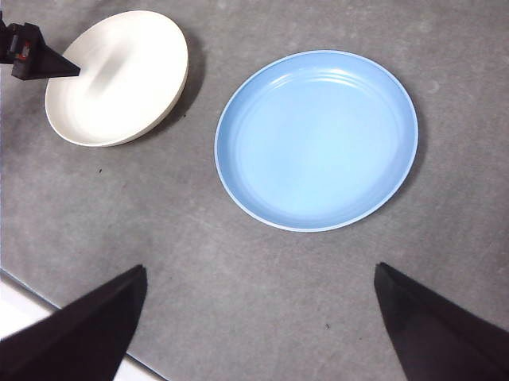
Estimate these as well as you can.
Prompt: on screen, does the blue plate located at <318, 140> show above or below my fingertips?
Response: Above

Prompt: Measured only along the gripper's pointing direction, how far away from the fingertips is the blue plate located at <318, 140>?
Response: Roughly 26.5 cm

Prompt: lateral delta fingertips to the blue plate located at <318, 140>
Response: Right 6.0 cm

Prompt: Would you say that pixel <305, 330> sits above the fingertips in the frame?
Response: No

